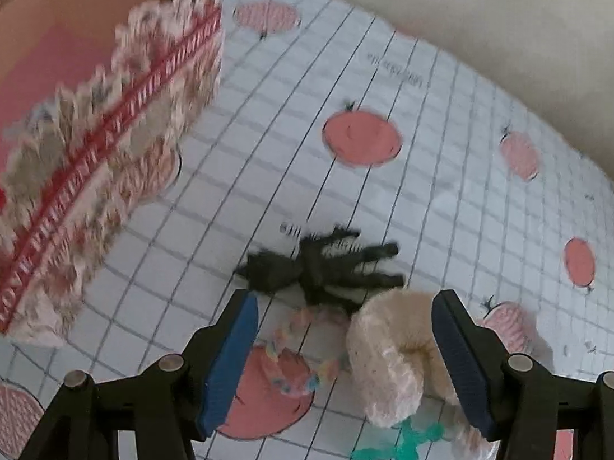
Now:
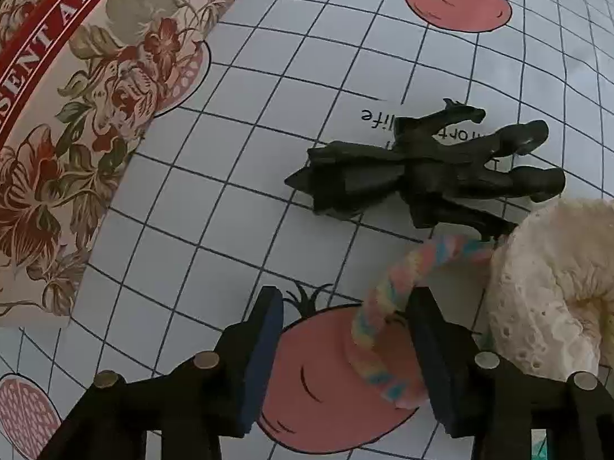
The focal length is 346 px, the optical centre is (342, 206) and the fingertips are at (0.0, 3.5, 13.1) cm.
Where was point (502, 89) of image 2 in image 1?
[377, 213]
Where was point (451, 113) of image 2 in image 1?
[335, 236]
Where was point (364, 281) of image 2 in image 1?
[274, 331]
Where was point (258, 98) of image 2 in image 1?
[213, 203]
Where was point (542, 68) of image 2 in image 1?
[413, 194]
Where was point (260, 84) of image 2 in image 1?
[215, 193]
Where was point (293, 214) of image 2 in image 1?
[232, 288]
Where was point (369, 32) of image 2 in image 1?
[293, 160]
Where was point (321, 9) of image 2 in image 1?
[262, 136]
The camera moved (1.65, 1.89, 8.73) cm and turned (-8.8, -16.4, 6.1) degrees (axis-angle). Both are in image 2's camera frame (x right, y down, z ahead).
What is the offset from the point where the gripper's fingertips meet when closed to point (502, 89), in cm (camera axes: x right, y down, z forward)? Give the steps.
Match in image 1: (377, 213)
Lens distortion: too large to triangulate
Depth ≈ 16.0 cm
Right of the camera ≈ 8.4 cm
Down from the camera ≈ -6.1 cm
Offset = (right, down, depth) - fingertips = (8.4, -6.1, 16.0) - (0.0, 3.5, 13.1) = (8.4, -9.6, 2.9) cm
Would the fingertips close on that exact spot? no
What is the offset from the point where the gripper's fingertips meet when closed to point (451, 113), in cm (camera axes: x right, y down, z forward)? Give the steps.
Match in image 1: (335, 236)
Lens distortion: too large to triangulate
Depth ≈ 14.1 cm
Right of the camera ≈ 4.8 cm
Down from the camera ≈ -4.1 cm
Offset = (right, down, depth) - fingertips = (4.8, -4.1, 14.1) - (0.0, 3.5, 13.1) = (4.8, -7.6, 1.0) cm
Would the fingertips close on that exact spot? no
